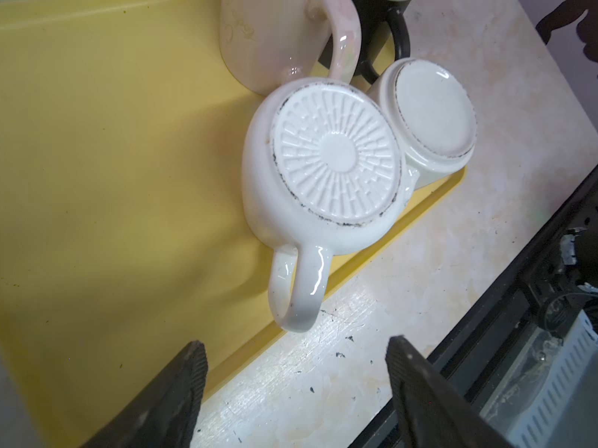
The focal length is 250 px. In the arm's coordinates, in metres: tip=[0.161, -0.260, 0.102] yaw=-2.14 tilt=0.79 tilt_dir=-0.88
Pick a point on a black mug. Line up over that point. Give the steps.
Black mug: pixel (372, 14)
Going straight down, the gripper lands at: (254, 326)
Gap right in the image ≈ 0.078 m
Gap up in the image ≈ 0.225 m
Image right, in the arm's axes = (cos(yaw), sin(yaw)) = (cos(-2.14), sin(-2.14)) = (-0.539, -0.842)
Image up, in the arm's axes = (-sin(yaw), cos(yaw)) = (0.842, -0.539)
Move = gap right * image right + gap up * image up = 0.078 * (-0.539, -0.842) + 0.225 * (0.842, -0.539) = (0.147, -0.187) m
Target = tip + move = (0.161, -0.260) + (0.147, -0.187) = (0.308, -0.447) m
Distance to move = sqrt(0.147^2 + (-0.187)^2) = 0.238 m
Lined up already (within 0.02 m)? 0.238 >= 0.02, so no
